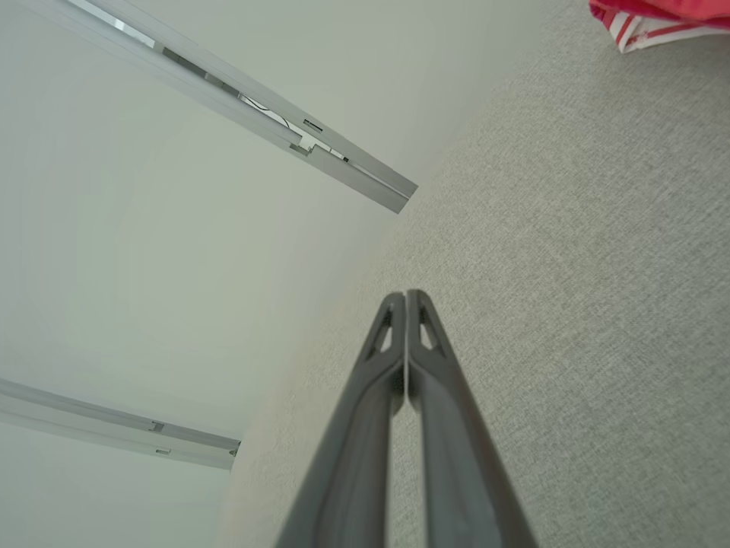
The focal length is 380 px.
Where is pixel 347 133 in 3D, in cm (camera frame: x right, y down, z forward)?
(-3.3, -25.9, 69.3)

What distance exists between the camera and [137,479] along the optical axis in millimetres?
1076

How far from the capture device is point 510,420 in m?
0.186

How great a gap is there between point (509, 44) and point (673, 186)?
0.573 metres

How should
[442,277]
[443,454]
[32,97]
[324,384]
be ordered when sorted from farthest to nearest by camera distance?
[32,97]
[324,384]
[442,277]
[443,454]

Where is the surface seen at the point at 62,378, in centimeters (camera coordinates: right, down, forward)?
(-83.6, 29.0, 107.2)

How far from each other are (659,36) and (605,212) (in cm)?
11.2

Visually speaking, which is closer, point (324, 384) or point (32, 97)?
point (324, 384)

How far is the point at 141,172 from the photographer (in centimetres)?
73.3

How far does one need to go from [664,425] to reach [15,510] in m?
1.410

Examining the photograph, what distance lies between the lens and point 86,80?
2.096 feet

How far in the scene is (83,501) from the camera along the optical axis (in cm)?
101.1

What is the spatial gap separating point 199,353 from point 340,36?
832 millimetres

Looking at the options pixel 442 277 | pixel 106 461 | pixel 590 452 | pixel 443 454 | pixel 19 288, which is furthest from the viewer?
pixel 106 461

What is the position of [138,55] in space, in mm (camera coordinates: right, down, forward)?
(-364, -351, 614)

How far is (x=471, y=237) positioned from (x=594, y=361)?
0.136 metres

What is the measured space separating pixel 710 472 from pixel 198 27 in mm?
764

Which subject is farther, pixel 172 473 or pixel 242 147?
pixel 172 473

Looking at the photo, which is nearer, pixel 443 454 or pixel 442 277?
pixel 443 454

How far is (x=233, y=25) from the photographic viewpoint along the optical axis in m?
0.594

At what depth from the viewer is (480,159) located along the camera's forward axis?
322 millimetres

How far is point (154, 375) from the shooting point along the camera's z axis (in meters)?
1.073

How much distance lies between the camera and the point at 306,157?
718mm
